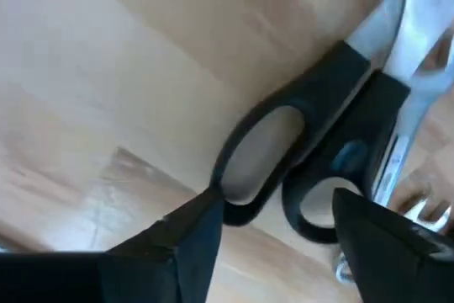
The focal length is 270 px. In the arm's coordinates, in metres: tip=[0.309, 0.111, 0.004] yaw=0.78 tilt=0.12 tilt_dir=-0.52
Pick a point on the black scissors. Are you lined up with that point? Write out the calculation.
Black scissors: pixel (317, 146)
Spot straight below the gripper: (278, 191)
Gap right in the image ≈ 0.014 m
Gap up in the image ≈ 0.020 m
Image right, in the arm's axes = (cos(yaw), sin(yaw)) = (cos(0.78), sin(0.78)) = (0.711, 0.703)
Image up, in the arm's axes = (-sin(yaw), cos(yaw)) = (-0.703, 0.711)
Move = gap right × image right + gap up × image up = 0.014 × (0.711, 0.703) + 0.020 × (-0.703, 0.711) = (-0.004, 0.024) m
Target = tip + move = (0.309, 0.111) + (-0.004, 0.024) = (0.305, 0.135) m
Length of the move = √((-0.004)² + 0.024²) = 0.024 m
Lined up (within 0.02 m)? 0.024 ≥ 0.02, so no
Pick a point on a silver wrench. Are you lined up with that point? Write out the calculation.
Silver wrench: pixel (414, 97)
Spot straight below the gripper: (278, 191)
Gap right in the image ≈ 0.049 m
Gap up in the image ≈ 0.038 m
Image right, in the arm's axes = (cos(yaw), sin(yaw)) = (cos(0.78), sin(0.78)) = (0.711, 0.703)
Image up, in the arm's axes = (-sin(yaw), cos(yaw)) = (-0.703, 0.711)
Move = gap right × image right + gap up × image up = 0.049 × (0.711, 0.703) + 0.038 × (-0.703, 0.711) = (0.008, 0.061) m
Target = tip + move = (0.309, 0.111) + (0.008, 0.061) = (0.317, 0.172) m
Length of the move = √(0.008² + 0.061²) = 0.062 m
Lined up (within 0.02 m)? 0.062 ≥ 0.02, so no
